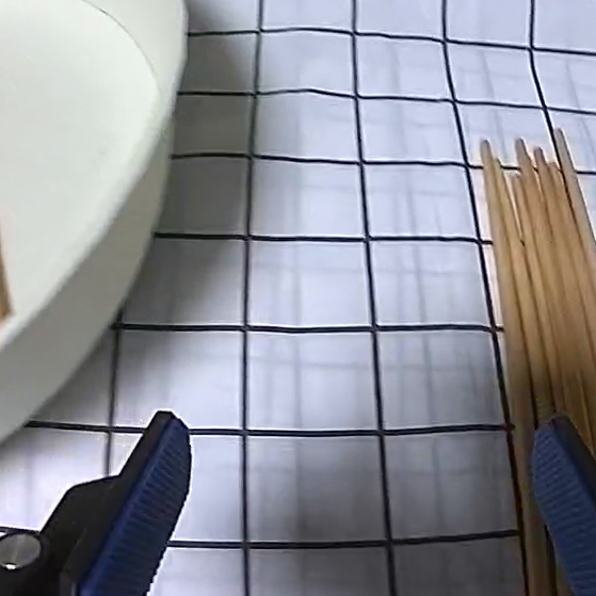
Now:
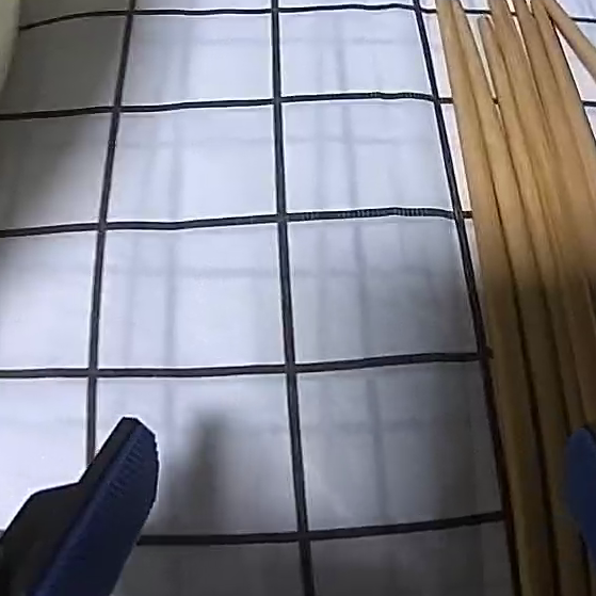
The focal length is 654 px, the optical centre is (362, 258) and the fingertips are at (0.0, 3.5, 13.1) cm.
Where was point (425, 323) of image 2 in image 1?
[469, 404]
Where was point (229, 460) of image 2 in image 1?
[340, 492]
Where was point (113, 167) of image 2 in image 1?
[249, 284]
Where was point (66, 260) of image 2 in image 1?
[219, 351]
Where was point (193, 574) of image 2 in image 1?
[313, 568]
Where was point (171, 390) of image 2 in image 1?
[299, 445]
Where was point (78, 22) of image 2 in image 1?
[209, 160]
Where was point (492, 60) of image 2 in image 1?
[520, 209]
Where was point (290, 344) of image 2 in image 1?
[380, 417]
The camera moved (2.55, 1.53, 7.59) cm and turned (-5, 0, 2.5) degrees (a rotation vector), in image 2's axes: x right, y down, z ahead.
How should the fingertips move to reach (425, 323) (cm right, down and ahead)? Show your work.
In image 1: (469, 404)
Lens distortion: too large to triangulate
Depth by eye: about 15.9 cm
Right of the camera = (x - centre x) * depth / focal length = (425 - 362) * 15.9 / 654 = 1.5 cm
Down from the camera = (y - centre y) * depth / focal length = (323 - 258) * 15.9 / 654 = 1.6 cm
Offset = (right, down, depth) - fingertips = (1.5, 1.6, 15.9) - (0.0, 3.5, 13.1) = (1.5, -1.9, 2.8) cm
If I closed now, would that point be between the fingertips? no
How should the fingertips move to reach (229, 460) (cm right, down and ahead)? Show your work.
In image 1: (340, 492)
Lens distortion: small
With the camera's turn undone = (340, 492) rotated by (5, 0, -2.5) degrees = (349, 430)
Parallax in x = 349 - 229 = 120 px
Pixels from centre = 349 - 362 = -13 px
Depth = (focal length * move right - pixels from centre * move ahead) / parallax = (654 * 2.55 - (-13) * 7.59) / 120 = (1667.7 - (-98.67)) / 120 = 1766.37 / 120 = 14.7 cm
Right of the camera: about -3.2 cm
Down from the camera: about 4.8 cm
Offset = (right, down, depth) - fingertips = (-3.2, 4.8, 14.7) - (0.0, 3.5, 13.1) = (-3.2, 1.3, 1.6) cm
If I closed now, would that point be between the fingertips? maybe
